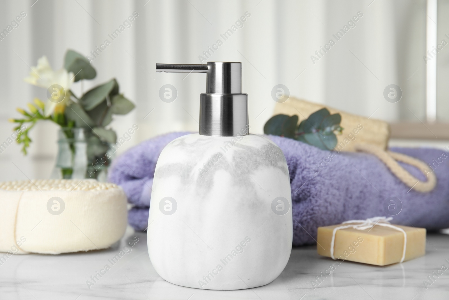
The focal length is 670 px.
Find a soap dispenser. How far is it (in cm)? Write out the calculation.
Location: (219, 195)
Opposite edges: (219, 62), (221, 288)
Span in pixels = √((221 − 219)² + (288 − 62)²) = 226 px
True span ≈ 15.0 cm
Depth = focal length × true span / span in pixels = 670 × 15.0 / 226 = 44.5 cm
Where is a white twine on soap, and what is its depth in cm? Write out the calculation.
Location: (365, 227)
Opposite edges: (333, 231), (403, 229)
Span in pixels = √((403 − 333)² + (231 − 229)²) = 70 px
True span ≈ 5.6 cm
Depth = focal length × true span / span in pixels = 670 × 5.6 / 70 = 53.6 cm
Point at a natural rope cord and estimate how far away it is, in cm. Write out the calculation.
Location: (401, 171)
Opposite edges: (357, 144), (435, 185)
Span in pixels = √((435 − 357)² + (185 − 144)²) = 88 px
True span ≈ 7.7 cm
Depth = focal length × true span / span in pixels = 670 × 7.7 / 88 = 58.6 cm
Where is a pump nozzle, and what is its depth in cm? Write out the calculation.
Location: (219, 97)
Opposite edges: (194, 64), (243, 134)
Span in pixels = √((243 − 194)² + (134 − 64)²) = 85 px
True span ≈ 5.8 cm
Depth = focal length × true span / span in pixels = 670 × 5.8 / 85 = 45.7 cm
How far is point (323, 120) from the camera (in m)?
0.575
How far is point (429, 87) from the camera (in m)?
0.830
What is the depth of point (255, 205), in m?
0.438
